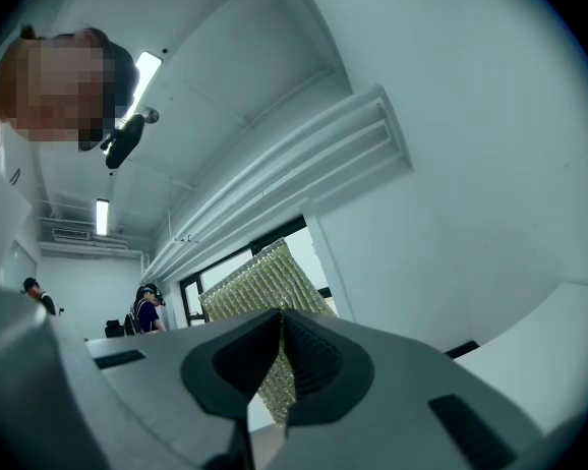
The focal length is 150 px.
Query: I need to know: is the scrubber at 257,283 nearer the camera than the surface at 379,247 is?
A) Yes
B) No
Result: A
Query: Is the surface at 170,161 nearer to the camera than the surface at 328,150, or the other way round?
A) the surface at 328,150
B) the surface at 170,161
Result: A
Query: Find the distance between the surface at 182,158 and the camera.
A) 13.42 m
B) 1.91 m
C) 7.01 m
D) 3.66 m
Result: B
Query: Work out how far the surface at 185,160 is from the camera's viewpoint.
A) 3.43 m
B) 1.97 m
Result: B
